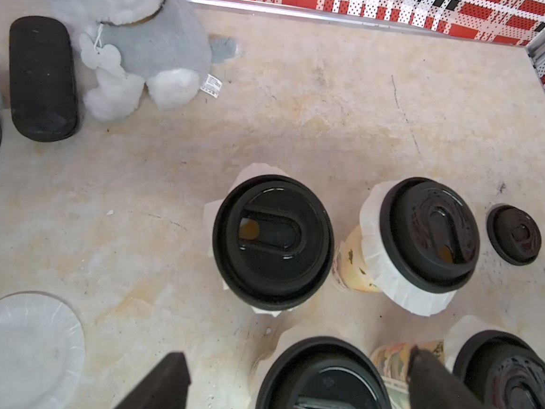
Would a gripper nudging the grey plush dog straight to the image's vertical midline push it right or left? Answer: right
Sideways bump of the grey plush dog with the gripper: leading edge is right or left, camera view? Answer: left
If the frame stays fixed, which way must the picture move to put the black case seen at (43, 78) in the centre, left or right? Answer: right
